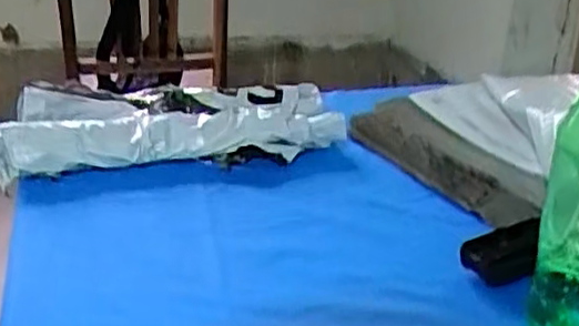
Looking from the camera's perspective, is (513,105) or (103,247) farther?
(513,105)

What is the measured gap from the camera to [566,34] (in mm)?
2005

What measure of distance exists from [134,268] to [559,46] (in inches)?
66.07

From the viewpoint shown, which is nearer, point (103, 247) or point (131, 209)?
point (103, 247)

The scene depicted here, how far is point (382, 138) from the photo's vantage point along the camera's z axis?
89.1cm

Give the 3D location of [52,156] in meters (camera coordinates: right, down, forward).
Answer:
(-0.257, -0.007, 0.811)

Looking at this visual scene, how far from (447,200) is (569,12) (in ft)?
4.685

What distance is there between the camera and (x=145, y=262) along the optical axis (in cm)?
66.9

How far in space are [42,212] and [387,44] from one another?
194.6 cm

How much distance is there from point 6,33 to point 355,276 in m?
2.203

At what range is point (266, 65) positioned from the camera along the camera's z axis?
8.091ft

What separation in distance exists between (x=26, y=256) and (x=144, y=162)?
8.13 inches

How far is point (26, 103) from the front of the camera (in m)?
0.867

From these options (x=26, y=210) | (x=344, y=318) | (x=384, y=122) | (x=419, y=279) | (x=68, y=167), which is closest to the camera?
(x=344, y=318)

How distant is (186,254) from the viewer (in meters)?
0.683

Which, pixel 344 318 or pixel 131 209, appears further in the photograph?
pixel 131 209

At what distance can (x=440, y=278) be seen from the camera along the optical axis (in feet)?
2.116

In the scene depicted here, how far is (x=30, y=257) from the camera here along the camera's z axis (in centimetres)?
65.4

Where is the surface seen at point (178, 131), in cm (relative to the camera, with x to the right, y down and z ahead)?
(-12.6, -3.6, 84.1)

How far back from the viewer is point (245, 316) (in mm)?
593

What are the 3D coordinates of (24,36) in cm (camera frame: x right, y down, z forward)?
(-84.5, -40.6, 239.1)

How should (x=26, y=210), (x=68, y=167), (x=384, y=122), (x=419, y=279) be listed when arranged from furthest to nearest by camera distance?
(x=384, y=122)
(x=68, y=167)
(x=26, y=210)
(x=419, y=279)

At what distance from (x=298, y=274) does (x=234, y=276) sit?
0.057 m
